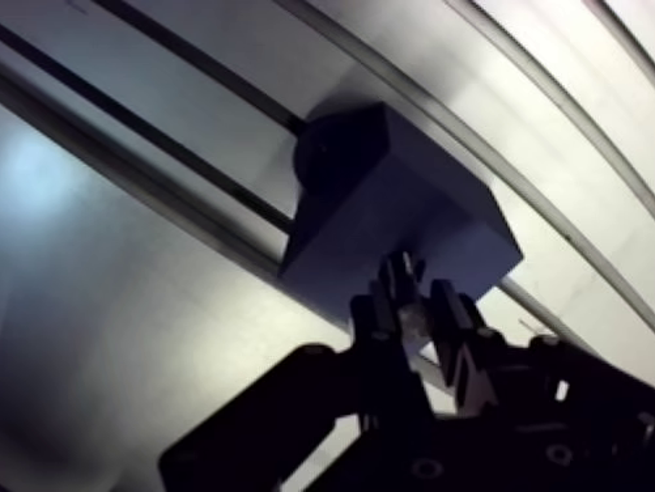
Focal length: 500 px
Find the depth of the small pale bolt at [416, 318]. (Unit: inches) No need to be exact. Measured from the camera, the small pale bolt at [416, 318] is 7 inches away.
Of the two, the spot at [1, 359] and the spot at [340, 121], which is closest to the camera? From the camera's viewpoint, the closer of the spot at [1, 359] and the spot at [340, 121] is the spot at [340, 121].
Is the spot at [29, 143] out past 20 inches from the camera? no
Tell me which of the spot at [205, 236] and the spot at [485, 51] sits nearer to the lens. Between the spot at [205, 236] and the spot at [485, 51], the lens is nearest to the spot at [485, 51].
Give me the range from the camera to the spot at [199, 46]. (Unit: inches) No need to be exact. In camera coordinates, the spot at [199, 46] has a depth of 9 inches.
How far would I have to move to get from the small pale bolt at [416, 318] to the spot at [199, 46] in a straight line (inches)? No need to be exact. The vector from the small pale bolt at [416, 318] to the spot at [199, 46] has a length of 6 inches.
